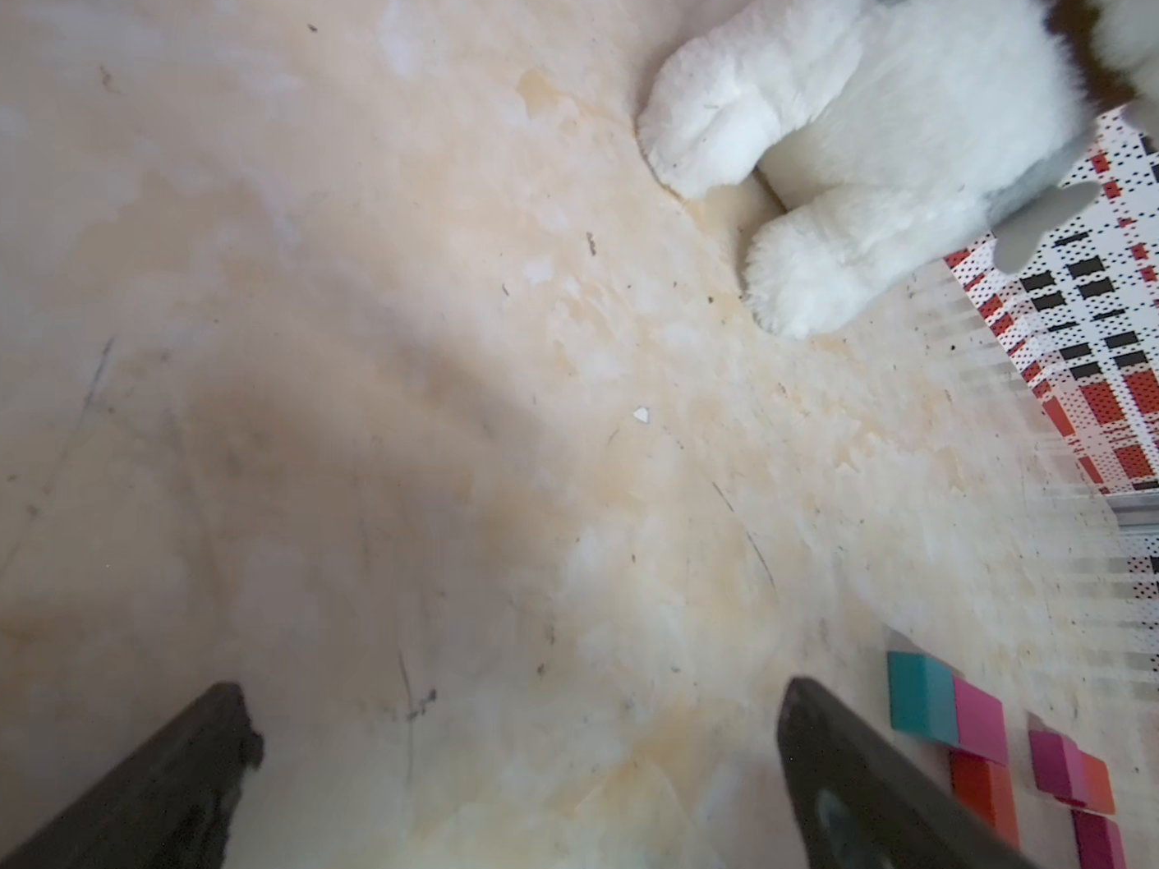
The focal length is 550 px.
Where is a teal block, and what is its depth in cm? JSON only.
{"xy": [921, 680], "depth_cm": 23.8}
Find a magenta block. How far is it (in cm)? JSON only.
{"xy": [1057, 759], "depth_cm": 32.1}
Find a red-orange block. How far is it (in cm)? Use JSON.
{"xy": [981, 779], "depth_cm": 25.4}
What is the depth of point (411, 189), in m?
0.153
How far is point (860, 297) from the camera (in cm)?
23.7
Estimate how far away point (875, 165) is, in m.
0.212
